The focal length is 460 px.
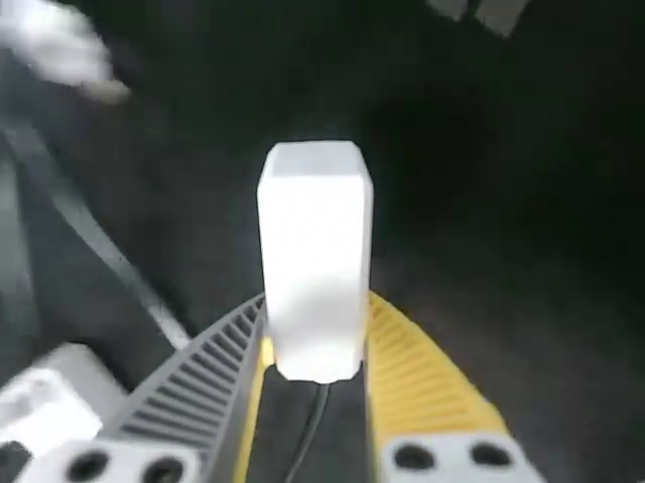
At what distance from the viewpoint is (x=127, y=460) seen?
0.071 m

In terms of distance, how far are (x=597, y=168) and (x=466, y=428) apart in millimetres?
87

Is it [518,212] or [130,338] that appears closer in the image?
[518,212]

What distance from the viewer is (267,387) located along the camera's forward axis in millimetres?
173

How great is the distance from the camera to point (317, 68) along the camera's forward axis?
0.131 meters

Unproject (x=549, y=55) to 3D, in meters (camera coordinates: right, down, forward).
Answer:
(0.063, -0.047, 0.121)

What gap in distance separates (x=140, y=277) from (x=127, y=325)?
0.021 metres

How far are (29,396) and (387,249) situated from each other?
126 mm

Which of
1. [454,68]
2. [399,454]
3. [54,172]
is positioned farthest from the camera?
[54,172]

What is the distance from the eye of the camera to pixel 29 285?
0.166 meters

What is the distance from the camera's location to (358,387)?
0.535 ft

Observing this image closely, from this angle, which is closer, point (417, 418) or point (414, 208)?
point (417, 418)

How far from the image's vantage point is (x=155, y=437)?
80mm

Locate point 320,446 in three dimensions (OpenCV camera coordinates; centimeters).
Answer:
(0.3, 8.0, 17.5)

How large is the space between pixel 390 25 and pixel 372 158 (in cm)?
3.6

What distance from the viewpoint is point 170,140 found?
14.3 cm

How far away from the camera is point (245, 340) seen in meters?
0.107

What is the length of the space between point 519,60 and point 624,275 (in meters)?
0.071

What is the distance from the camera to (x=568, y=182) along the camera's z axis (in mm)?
130

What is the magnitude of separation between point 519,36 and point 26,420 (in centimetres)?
18.7

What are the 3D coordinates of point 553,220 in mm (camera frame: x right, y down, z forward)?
(70, -4, 134)

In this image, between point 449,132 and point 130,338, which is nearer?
point 449,132

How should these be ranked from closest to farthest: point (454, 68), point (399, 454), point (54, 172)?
1. point (399, 454)
2. point (454, 68)
3. point (54, 172)
